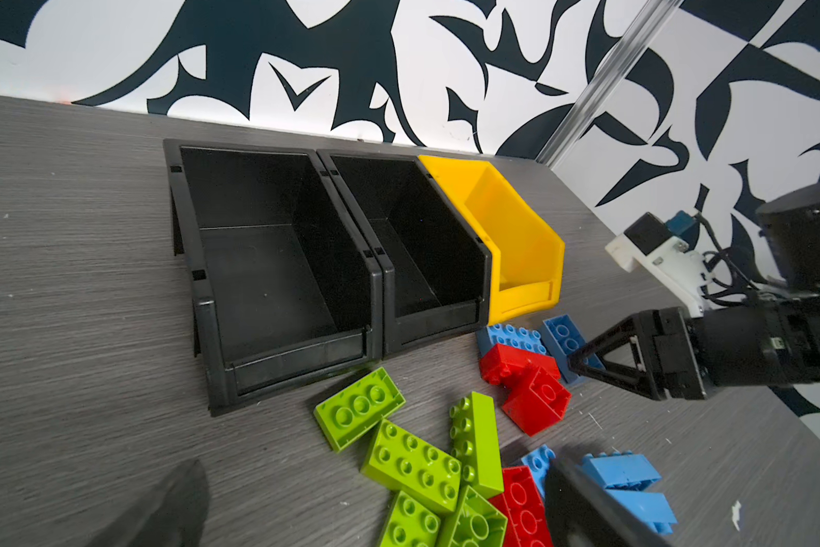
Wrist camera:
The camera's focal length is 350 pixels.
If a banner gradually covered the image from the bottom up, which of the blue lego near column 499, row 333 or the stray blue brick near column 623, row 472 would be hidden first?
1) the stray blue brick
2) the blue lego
1
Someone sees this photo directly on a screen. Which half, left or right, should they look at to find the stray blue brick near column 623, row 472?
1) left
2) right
2
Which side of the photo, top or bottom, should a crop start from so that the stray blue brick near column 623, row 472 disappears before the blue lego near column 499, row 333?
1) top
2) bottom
2
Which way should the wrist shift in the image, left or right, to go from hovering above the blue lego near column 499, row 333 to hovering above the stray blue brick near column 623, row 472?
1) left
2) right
2
